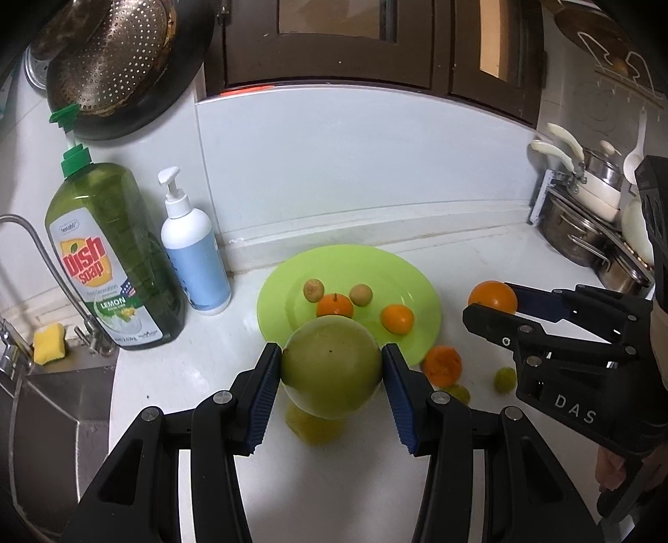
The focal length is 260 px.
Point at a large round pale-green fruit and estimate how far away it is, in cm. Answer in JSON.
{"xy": [330, 362], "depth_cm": 9.6}
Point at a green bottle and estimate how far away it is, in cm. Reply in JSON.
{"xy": [115, 268], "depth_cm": 17.9}
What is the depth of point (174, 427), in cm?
6.2
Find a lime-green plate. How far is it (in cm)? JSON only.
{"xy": [342, 266], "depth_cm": 36.0}
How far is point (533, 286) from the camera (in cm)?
34.9
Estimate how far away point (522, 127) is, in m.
0.35
